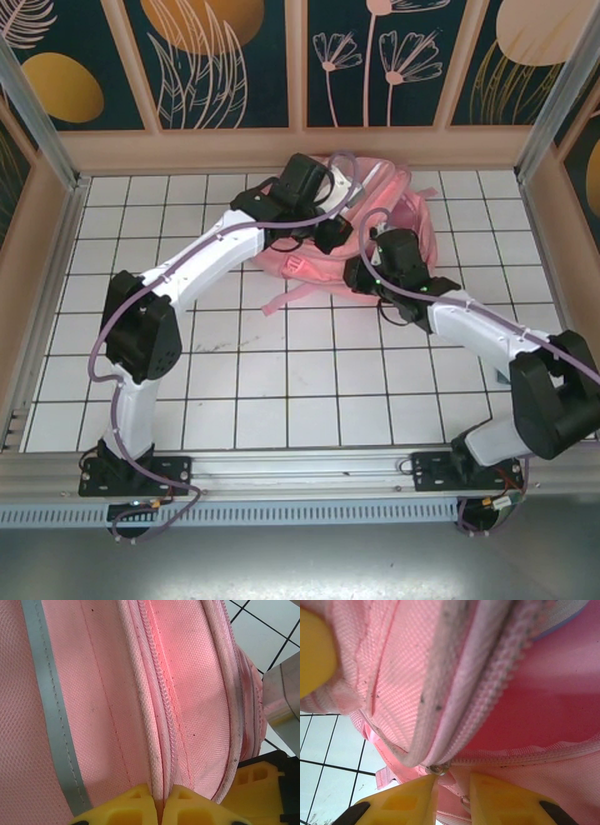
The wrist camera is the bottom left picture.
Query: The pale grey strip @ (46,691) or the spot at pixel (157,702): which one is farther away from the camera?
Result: the pale grey strip @ (46,691)
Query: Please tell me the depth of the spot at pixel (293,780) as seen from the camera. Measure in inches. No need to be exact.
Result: 4 in
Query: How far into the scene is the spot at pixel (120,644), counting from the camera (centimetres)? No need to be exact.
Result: 7 cm
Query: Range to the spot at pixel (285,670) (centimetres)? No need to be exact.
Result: 9 cm
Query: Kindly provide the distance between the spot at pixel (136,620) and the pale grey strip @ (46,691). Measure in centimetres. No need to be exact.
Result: 5 cm
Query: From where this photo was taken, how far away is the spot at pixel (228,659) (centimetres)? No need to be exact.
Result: 10 cm
